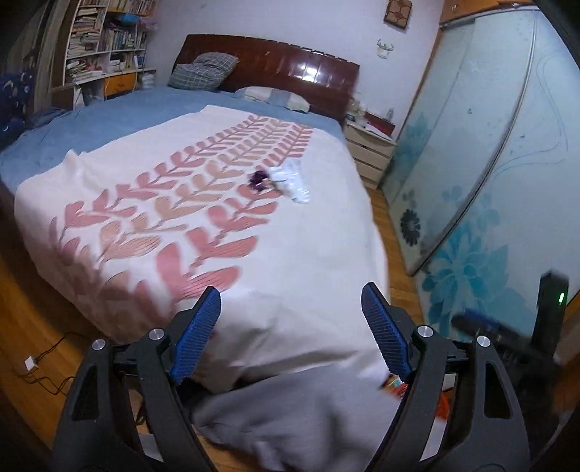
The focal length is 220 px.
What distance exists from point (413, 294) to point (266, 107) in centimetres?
159.4

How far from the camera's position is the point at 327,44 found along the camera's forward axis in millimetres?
1590

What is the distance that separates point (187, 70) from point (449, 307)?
8.348 ft

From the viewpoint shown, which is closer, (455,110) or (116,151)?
(116,151)

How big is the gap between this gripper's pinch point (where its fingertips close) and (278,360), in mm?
154

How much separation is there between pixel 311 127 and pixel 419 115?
4.215 ft

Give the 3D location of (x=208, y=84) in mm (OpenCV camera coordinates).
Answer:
(-721, -1322, 1554)

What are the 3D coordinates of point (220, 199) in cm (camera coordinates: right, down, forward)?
(-13.7, -6.7, 41.9)

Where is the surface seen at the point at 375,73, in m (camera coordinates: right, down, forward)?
(0.849, -1.603, 1.693)

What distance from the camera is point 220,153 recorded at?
629mm

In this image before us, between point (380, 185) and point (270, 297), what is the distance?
2193 mm

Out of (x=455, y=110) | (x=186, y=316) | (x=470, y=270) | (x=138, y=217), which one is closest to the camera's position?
(x=186, y=316)

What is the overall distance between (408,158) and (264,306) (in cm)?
192.2

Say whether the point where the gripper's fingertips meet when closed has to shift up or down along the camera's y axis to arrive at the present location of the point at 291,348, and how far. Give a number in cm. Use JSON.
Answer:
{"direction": "down", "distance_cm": 9.7}

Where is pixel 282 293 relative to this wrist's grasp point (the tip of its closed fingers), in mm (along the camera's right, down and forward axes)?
(-9, 38, 133)

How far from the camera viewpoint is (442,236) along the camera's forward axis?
3.344 feet

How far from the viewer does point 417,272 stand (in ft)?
3.898

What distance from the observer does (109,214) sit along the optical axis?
287 mm

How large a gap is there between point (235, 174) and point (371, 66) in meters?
2.111

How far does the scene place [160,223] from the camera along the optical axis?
1.042 feet

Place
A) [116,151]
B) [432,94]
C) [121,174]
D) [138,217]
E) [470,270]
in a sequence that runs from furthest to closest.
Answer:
1. [432,94]
2. [470,270]
3. [116,151]
4. [121,174]
5. [138,217]

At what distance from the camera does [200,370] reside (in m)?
0.265

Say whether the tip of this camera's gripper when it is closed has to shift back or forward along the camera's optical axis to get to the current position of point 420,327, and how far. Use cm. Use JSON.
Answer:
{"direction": "back", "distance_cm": 5.5}

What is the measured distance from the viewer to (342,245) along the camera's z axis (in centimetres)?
40.2

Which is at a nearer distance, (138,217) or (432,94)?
(138,217)

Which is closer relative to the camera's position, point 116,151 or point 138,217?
point 138,217

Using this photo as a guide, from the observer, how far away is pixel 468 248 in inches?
31.58
